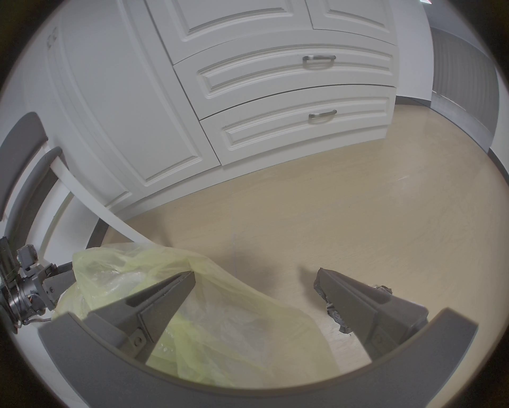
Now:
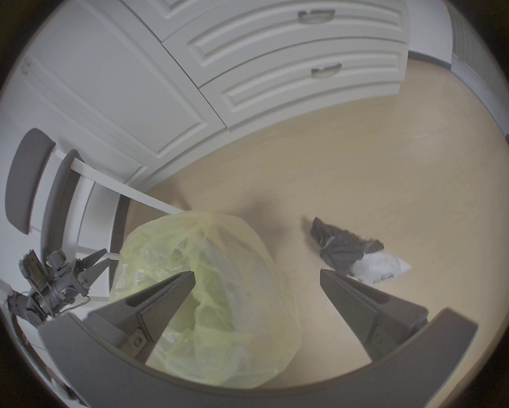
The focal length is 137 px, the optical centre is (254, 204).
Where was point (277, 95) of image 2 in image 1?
[275, 138]
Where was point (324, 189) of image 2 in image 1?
[322, 235]
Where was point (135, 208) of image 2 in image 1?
[111, 237]
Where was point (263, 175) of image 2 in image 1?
[255, 218]
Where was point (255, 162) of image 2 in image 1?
[248, 204]
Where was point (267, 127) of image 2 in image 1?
[261, 170]
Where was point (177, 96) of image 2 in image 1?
[176, 125]
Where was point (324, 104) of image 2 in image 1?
[318, 149]
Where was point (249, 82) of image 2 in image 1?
[249, 122]
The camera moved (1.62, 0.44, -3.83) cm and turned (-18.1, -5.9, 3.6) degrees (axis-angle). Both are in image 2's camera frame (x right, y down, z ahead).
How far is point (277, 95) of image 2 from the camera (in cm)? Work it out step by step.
In image 1: (275, 138)
Lens distortion: too large to triangulate
Depth by eye ~ 38.7 cm
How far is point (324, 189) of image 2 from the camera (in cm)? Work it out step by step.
In image 1: (322, 235)
Lens distortion: too large to triangulate
Depth by eye ~ 35.1 cm
